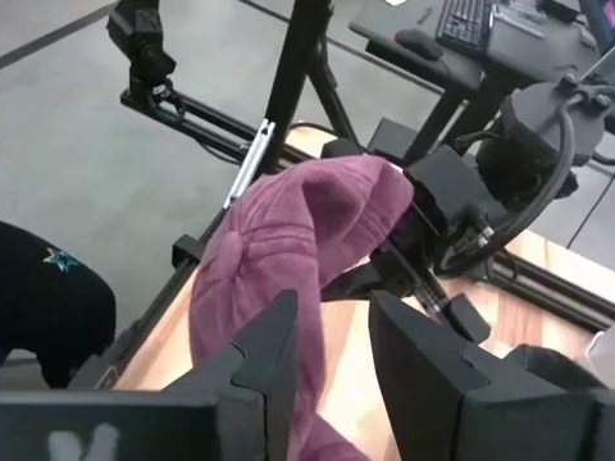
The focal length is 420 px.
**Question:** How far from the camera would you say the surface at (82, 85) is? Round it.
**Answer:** Around 1.9 m

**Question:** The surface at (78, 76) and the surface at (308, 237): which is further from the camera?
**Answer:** The surface at (78, 76)

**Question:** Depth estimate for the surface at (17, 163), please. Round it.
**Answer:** Around 1.6 m

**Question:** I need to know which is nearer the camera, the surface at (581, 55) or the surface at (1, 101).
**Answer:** The surface at (581, 55)

